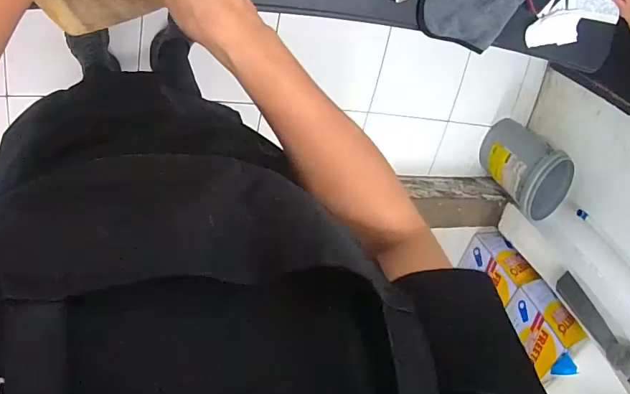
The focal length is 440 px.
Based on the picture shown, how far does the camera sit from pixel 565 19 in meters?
0.695

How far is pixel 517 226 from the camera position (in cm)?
184.3

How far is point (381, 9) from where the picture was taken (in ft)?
1.833

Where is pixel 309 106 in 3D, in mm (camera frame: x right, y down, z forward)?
(-3, -68, 331)

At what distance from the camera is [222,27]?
1.056 ft

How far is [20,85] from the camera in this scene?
1.056 m

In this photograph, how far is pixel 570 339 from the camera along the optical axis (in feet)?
4.919

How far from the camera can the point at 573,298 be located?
156.5 cm

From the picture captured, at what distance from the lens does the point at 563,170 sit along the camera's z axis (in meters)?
1.741

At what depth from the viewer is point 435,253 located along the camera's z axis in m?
0.350

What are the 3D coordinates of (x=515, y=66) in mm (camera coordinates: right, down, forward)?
(972, -561, 1844)

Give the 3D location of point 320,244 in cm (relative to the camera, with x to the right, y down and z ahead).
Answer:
(0.3, 2.3, 21.6)
